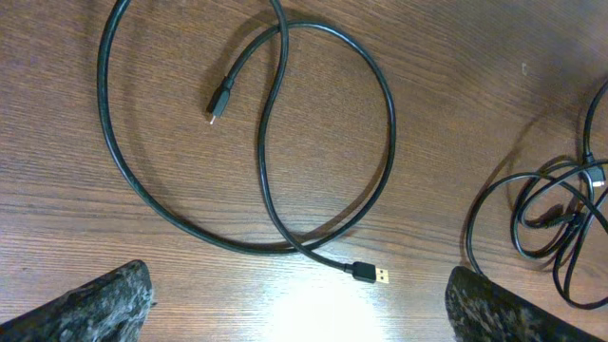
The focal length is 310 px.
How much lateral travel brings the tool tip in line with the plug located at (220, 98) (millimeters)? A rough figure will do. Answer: 59 mm left.
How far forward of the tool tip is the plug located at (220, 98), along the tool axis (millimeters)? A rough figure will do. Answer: Estimated 147 mm.
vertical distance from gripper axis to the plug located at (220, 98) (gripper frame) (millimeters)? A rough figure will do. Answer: Nudge it 23 mm up.
